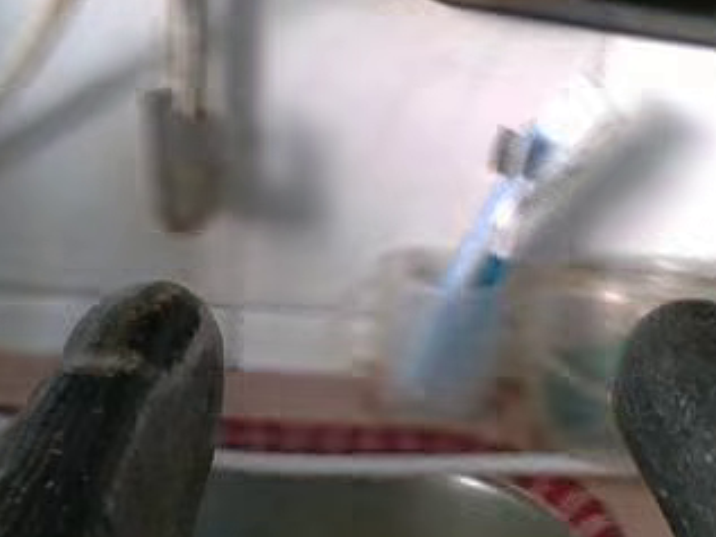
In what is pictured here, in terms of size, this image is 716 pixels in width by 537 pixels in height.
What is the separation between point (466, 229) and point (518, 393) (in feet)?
0.318

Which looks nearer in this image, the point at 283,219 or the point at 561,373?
the point at 561,373

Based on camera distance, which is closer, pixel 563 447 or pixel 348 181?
pixel 563 447

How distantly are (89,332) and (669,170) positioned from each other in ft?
1.547

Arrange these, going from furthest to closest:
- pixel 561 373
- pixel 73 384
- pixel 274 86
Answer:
1. pixel 274 86
2. pixel 561 373
3. pixel 73 384

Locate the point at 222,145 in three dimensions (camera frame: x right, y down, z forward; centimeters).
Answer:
(-7.3, -6.6, 48.6)

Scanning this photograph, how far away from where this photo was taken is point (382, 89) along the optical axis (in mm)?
485

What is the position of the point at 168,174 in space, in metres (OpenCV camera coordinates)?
(-0.087, -0.043, 0.416)

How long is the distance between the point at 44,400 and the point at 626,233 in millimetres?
481

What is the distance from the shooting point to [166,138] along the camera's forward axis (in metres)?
0.411

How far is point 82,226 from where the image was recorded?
1.618 feet

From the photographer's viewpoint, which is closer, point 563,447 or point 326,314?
point 563,447

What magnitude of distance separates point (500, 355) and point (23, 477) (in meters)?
0.420

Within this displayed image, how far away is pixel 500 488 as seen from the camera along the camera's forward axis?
1.451 ft

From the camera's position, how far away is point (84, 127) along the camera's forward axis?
477 millimetres

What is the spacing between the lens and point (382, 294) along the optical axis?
0.479 metres

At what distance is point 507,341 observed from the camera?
467 millimetres

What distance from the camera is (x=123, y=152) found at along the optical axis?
482 millimetres

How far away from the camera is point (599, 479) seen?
437mm

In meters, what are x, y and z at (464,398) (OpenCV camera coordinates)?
(0.055, 0.067, 0.474)

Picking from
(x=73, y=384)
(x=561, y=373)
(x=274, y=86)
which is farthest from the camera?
(x=274, y=86)
